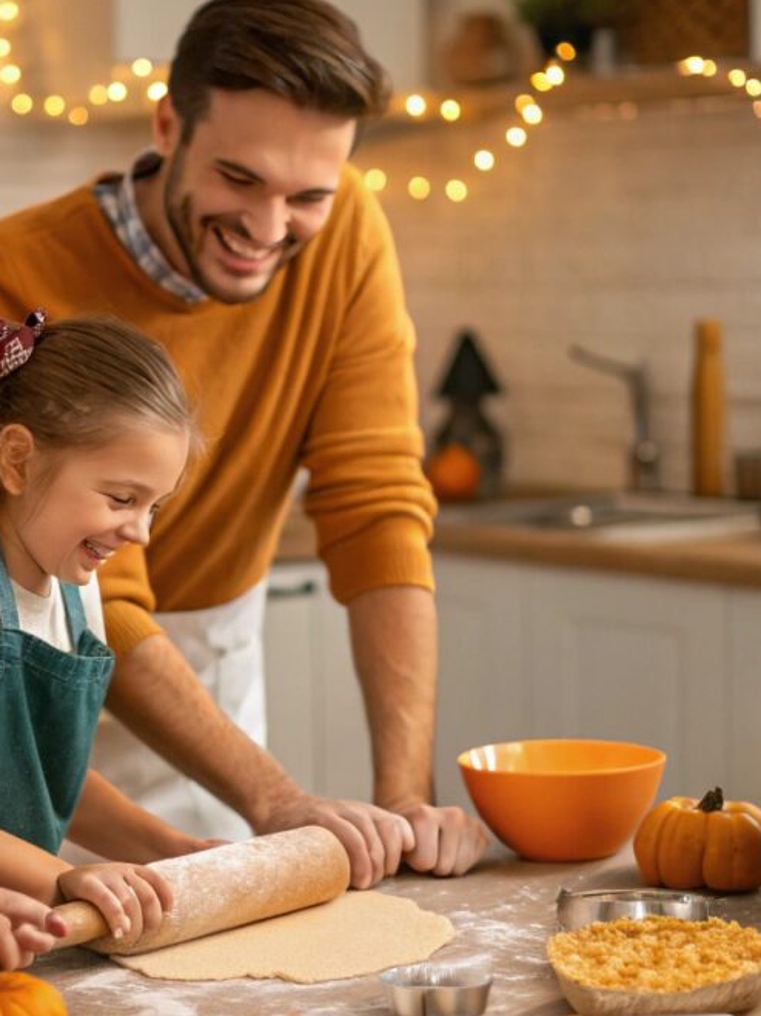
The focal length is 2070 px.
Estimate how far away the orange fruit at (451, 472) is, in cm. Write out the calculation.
Edges: (454, 443), (454, 502)
Actual size ≈ 12.5 cm
Size in the image = 502 − 443 = 59 px
Depth = focal length × actual size ÷ size in the image = 2070 × 12.5 ÷ 59 = 438.6 cm
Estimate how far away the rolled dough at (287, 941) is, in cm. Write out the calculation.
Edges: (157, 980), (434, 912)
Actual size ≈ 22.4 cm
Size in the image = √((434 − 157)² + (980 − 912)²) = 285 px
Depth = focal length × actual size ÷ size in the image = 2070 × 22.4 ÷ 285 = 162.7 cm
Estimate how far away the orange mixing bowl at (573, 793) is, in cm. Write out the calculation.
Edges: (458, 769), (665, 769)
Actual size ≈ 18.7 cm
Size in the image = 665 − 458 = 207 px
Depth = focal length × actual size ÷ size in the image = 2070 × 18.7 ÷ 207 = 187.0 cm
